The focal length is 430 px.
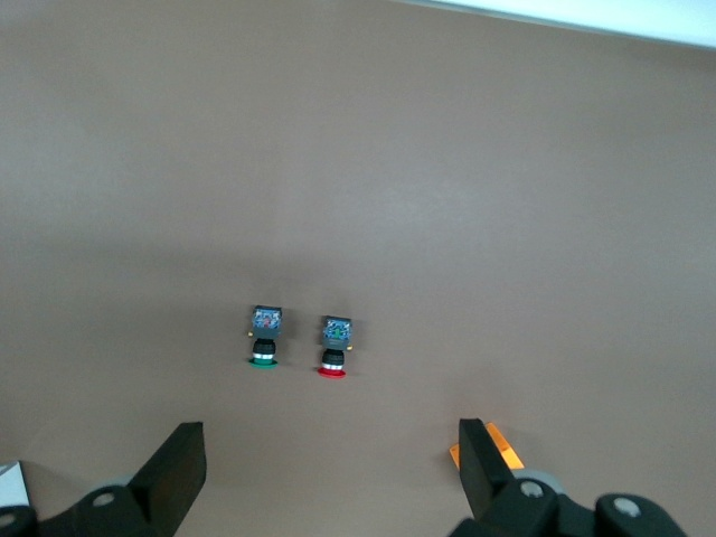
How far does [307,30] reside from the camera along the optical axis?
0.549 m

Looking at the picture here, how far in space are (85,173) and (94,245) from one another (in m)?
0.093

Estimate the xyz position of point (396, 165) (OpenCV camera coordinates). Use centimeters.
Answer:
(4.8, -13.8, 56.9)

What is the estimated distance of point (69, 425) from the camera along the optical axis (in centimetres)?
58.6

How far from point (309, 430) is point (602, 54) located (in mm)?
640

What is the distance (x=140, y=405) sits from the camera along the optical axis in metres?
0.588

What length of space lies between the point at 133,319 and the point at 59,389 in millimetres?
142

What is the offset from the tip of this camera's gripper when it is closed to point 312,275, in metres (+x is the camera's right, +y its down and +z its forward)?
(-0.053, -0.052, 0.416)

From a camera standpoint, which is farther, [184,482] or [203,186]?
[203,186]

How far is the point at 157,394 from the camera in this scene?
0.587m

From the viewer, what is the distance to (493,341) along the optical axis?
0.596 meters

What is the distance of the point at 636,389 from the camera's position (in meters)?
0.610

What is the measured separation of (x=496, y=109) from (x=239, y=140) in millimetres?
337

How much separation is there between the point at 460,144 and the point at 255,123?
0.268 m

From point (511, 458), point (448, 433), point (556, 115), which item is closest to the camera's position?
point (511, 458)

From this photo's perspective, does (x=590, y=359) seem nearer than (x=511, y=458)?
No

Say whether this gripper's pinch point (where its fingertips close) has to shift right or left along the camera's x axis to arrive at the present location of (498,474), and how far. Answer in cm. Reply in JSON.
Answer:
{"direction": "right", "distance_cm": 4.8}

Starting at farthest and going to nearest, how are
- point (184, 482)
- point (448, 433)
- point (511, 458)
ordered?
point (448, 433)
point (511, 458)
point (184, 482)

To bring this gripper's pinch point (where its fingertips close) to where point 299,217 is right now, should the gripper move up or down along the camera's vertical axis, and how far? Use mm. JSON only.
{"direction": "up", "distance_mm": 129}

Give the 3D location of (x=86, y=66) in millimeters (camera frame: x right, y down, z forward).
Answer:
(-347, -259, 544)

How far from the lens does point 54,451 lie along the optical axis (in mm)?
589

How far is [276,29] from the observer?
54.8 centimetres

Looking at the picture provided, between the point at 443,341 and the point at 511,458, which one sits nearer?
the point at 511,458

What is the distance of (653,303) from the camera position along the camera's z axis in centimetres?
59.9

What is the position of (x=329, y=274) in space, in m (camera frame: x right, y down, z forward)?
(-0.041, 0.006, 0.580)

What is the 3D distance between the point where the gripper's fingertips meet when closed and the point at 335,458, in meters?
0.487

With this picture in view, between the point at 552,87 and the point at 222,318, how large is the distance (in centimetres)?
53.4
